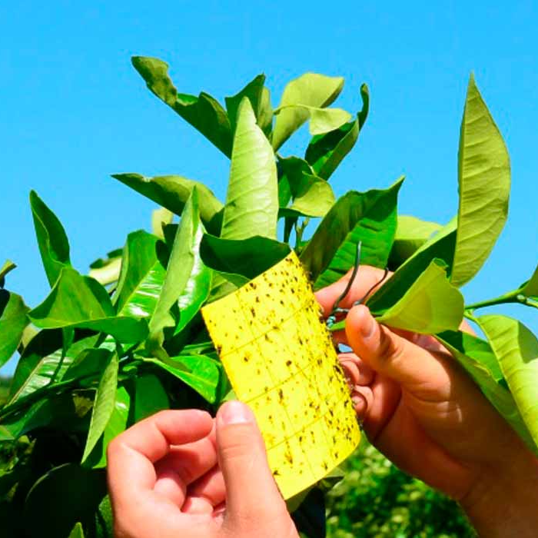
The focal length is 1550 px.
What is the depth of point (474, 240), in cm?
97.8
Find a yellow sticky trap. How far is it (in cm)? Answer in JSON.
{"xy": [287, 373], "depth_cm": 91.7}
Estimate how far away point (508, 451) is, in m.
1.117
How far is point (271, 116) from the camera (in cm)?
107.9
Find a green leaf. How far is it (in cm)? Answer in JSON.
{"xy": [479, 188], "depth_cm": 96.7}
